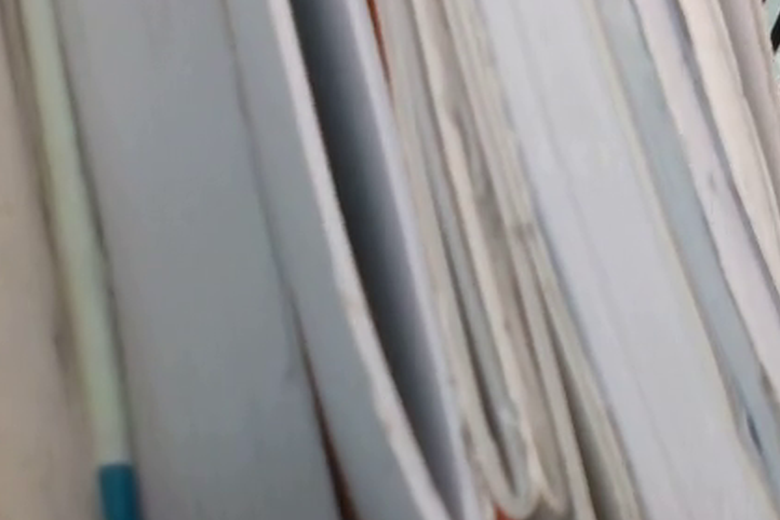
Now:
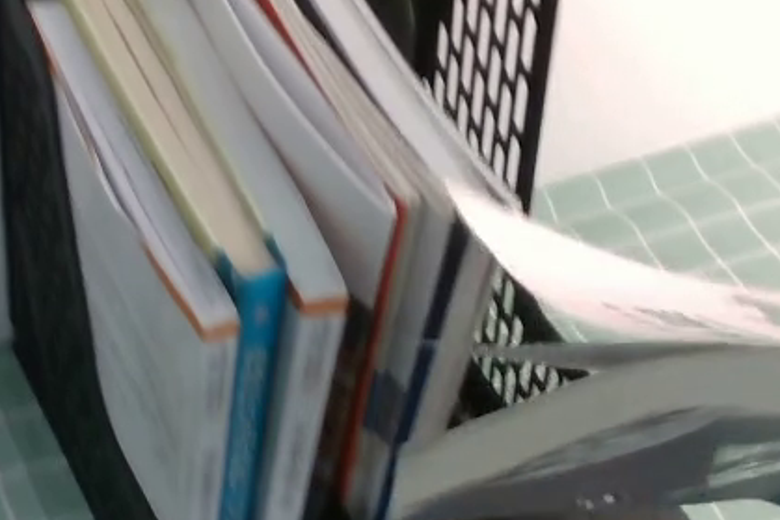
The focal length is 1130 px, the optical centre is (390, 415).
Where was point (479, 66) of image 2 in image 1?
out of view
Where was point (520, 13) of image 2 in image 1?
out of view
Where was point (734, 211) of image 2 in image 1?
out of view
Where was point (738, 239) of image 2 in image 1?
out of view
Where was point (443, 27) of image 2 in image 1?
out of view
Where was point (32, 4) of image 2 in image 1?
out of view
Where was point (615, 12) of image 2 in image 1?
out of view
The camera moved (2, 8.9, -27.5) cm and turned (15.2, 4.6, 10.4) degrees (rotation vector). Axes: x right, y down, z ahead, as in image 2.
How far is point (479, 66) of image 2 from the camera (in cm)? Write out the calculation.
Match in image 1: out of view, so can't triangulate
Estimated depth ~ 62.5 cm
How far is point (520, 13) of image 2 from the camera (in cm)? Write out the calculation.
Match in image 1: out of view, so can't triangulate
Estimated depth ~ 58.3 cm
